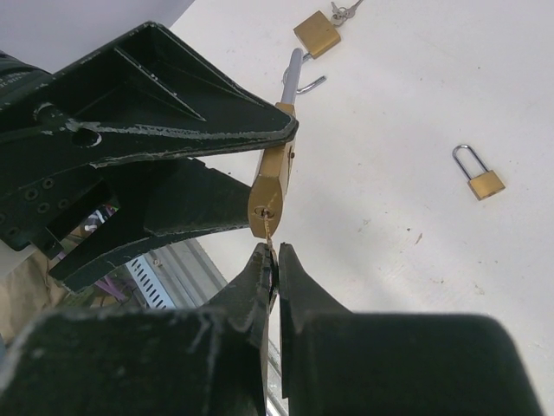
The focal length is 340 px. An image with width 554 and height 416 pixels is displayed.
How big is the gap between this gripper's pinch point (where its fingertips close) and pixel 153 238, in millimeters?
75

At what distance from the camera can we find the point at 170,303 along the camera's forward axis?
0.524 m

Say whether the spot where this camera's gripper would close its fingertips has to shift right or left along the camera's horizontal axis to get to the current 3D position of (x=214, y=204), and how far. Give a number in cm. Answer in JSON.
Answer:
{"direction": "left", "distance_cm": 3.5}

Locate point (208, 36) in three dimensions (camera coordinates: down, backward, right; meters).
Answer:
(-0.322, -0.622, -0.130)

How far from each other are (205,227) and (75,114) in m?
0.082

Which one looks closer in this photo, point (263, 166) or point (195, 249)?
point (263, 166)

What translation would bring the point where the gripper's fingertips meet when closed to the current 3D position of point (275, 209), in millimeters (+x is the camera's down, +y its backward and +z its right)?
(-18, -6, 0)

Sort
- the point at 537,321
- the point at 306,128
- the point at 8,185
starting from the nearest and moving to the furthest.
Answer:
the point at 8,185
the point at 537,321
the point at 306,128

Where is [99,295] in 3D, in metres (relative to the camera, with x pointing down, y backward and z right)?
(0.208, -0.822, -0.441)

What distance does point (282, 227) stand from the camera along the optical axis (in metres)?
0.484

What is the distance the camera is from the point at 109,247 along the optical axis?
17.6 cm

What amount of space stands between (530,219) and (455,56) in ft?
0.773

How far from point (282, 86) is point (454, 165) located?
28.3 cm

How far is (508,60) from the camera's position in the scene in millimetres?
429

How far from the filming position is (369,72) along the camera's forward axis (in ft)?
1.615

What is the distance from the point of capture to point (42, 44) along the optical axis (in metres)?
0.622

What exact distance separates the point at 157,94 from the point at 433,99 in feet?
1.362

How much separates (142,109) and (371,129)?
38.6 cm

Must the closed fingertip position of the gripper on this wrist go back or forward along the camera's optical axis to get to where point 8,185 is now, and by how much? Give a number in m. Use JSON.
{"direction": "back", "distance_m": 0.033}

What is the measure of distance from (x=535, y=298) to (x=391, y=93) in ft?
1.010

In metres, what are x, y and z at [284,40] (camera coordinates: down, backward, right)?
(-0.283, -0.559, 0.010)

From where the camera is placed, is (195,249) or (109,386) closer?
(109,386)

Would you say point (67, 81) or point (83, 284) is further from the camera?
point (83, 284)

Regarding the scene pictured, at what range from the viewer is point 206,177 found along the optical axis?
205mm

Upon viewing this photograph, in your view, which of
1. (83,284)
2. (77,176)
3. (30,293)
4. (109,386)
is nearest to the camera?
(109,386)

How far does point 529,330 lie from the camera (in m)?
0.359

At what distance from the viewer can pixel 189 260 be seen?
53.0 centimetres
